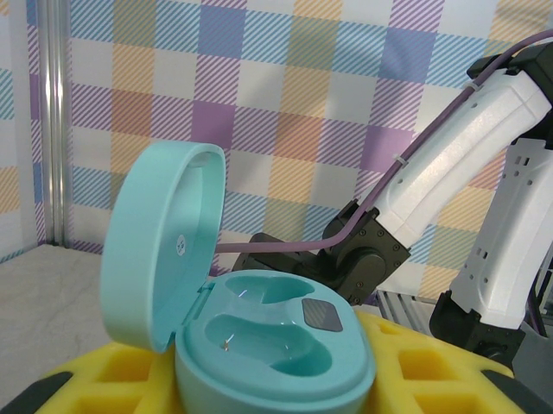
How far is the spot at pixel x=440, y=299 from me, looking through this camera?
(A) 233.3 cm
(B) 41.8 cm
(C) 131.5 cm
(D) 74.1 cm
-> (B) 41.8 cm
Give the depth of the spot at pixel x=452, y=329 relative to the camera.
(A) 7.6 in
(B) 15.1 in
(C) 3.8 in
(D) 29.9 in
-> (B) 15.1 in
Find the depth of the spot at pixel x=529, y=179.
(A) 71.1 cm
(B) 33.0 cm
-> (B) 33.0 cm
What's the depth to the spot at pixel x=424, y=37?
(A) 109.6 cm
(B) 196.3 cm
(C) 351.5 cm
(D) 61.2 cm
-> (D) 61.2 cm
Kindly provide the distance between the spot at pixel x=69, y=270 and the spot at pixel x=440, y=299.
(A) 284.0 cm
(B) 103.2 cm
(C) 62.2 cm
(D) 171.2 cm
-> (C) 62.2 cm
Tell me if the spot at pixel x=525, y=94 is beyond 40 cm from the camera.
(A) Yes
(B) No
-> (B) No
